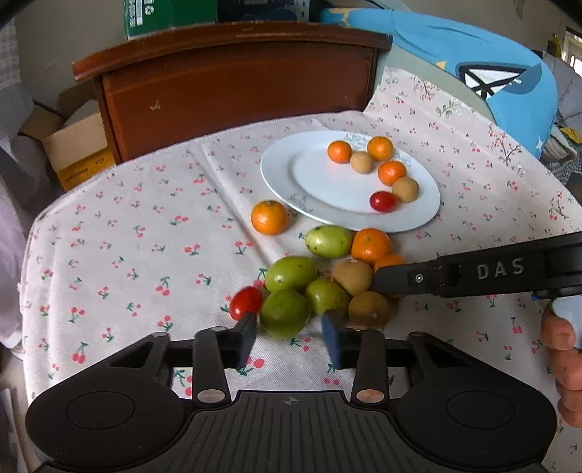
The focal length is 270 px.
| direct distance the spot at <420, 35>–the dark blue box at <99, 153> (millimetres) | no dark blue box visible |
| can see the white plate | yes |
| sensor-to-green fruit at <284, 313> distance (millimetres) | 156 |
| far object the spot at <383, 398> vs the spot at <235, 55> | spot at <235, 55> |
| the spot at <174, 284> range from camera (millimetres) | 193 |
